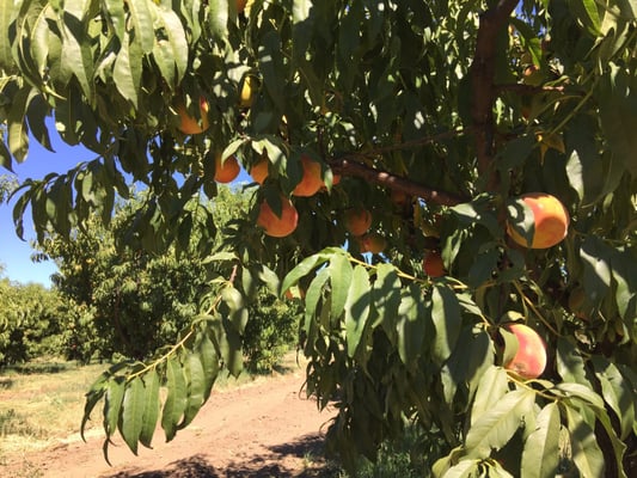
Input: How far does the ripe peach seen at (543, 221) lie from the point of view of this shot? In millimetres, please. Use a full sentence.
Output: The ripe peach seen at (543, 221) has a depth from the camera of 1010 millimetres.
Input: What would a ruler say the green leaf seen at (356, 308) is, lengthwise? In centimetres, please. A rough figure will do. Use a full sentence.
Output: Measured along its longest side, the green leaf seen at (356, 308) is about 11 centimetres.
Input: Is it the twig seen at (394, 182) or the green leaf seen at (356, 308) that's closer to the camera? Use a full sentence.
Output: Between the twig seen at (394, 182) and the green leaf seen at (356, 308), the one that comes first in depth is the green leaf.
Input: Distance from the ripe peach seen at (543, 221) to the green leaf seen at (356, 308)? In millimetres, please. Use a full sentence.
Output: Between the green leaf seen at (356, 308) and the ripe peach seen at (543, 221), the distance is 287 millimetres.
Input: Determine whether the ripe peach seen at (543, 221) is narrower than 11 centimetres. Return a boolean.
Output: True
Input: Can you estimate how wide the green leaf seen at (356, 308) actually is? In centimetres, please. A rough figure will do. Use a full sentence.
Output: Side to side, the width of the green leaf seen at (356, 308) is about 3 centimetres.
